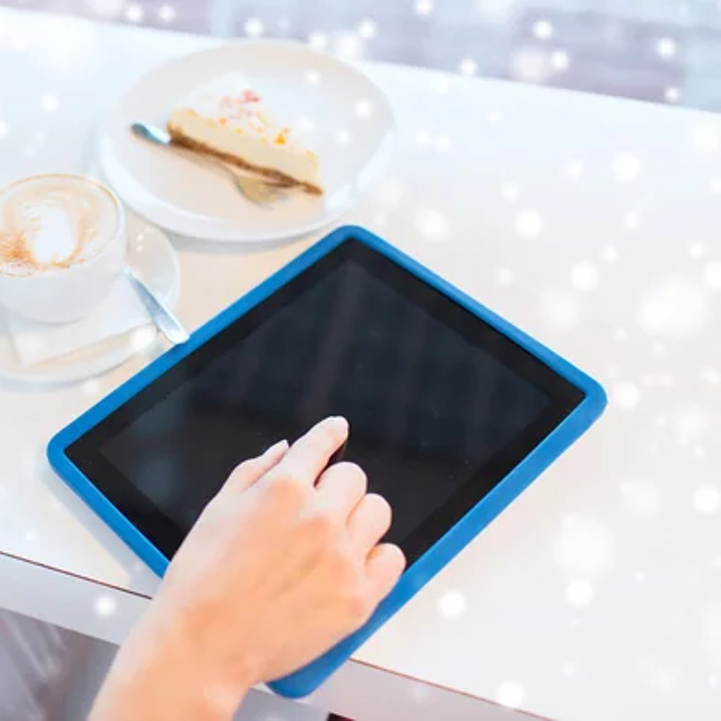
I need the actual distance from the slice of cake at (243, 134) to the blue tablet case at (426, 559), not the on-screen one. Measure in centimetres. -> 34.1 cm.
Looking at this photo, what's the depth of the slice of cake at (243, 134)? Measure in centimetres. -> 110.8 cm.
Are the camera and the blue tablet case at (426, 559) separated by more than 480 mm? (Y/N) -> Y.
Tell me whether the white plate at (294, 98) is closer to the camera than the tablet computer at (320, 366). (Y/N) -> N.
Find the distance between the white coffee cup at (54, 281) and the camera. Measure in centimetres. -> 98.6 cm.
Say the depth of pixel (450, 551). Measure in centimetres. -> 90.9 cm.
